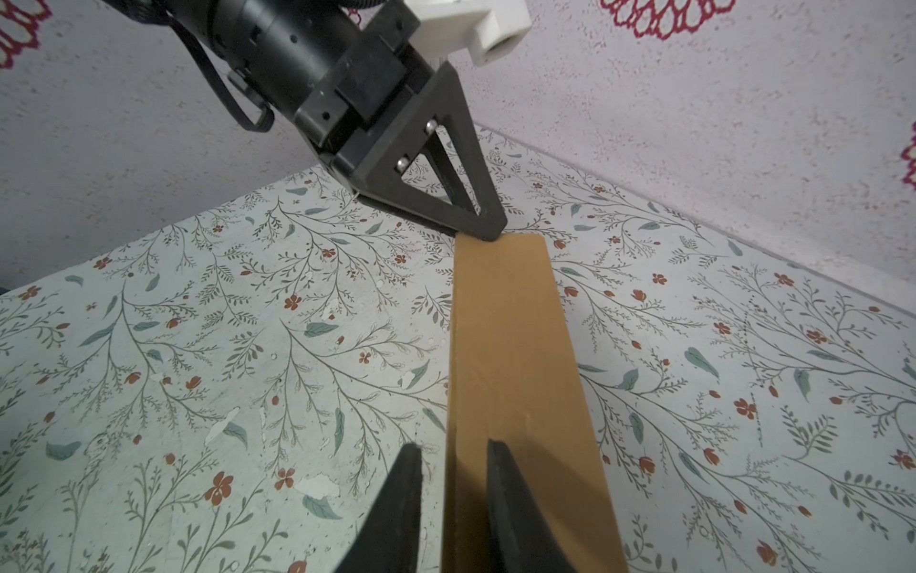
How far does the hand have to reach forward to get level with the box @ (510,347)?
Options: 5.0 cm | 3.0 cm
5.0 cm
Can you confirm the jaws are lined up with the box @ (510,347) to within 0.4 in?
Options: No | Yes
No
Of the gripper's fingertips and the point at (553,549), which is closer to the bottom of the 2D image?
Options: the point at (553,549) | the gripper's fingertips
the point at (553,549)
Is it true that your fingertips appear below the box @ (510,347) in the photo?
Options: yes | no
yes
